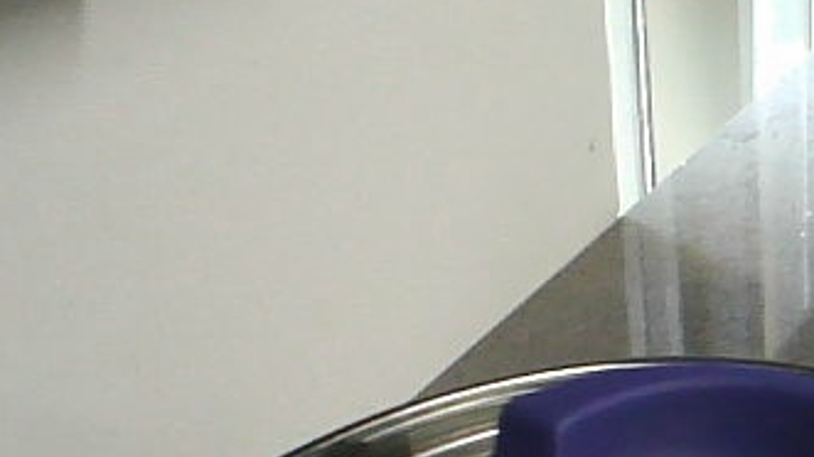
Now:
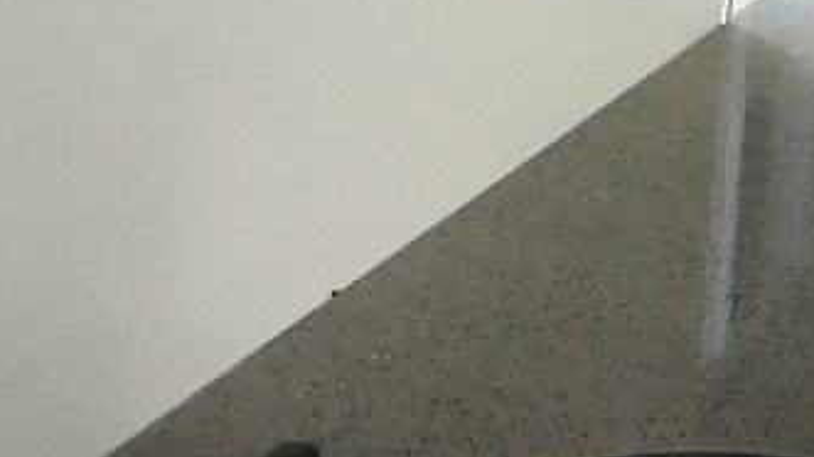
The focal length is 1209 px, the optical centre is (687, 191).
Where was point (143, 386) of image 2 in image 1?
out of view
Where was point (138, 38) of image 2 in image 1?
[113, 321]
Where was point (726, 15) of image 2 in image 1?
[623, 211]
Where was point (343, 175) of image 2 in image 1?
[287, 404]
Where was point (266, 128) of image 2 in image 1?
[220, 376]
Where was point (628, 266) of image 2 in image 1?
hidden
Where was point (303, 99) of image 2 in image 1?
[249, 347]
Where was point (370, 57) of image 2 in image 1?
[303, 303]
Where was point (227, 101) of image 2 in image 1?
[186, 360]
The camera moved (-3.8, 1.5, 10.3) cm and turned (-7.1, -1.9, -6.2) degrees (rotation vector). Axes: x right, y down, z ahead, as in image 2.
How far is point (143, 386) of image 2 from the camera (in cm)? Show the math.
In image 1: out of view, so can't triangulate
Estimated depth ≈ 40.1 cm
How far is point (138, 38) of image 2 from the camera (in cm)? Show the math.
In image 1: (113, 321)
Lens distortion: small
Without the rotation = (113, 321) rotated by (7.1, 1.9, 6.2) degrees = (160, 111)
Disparity in y = 111 - 38 = 73 px
Pixels from centre = 111 - 191 = -80 px
Depth = (focal length × move down - pixels from centre × move ahead) / disparity = (1209 × 1.5 - (-80) × 10.3) / 73 = (1813.5 - (-824)) / 73 = 2637.5 / 73 = 36.1 cm
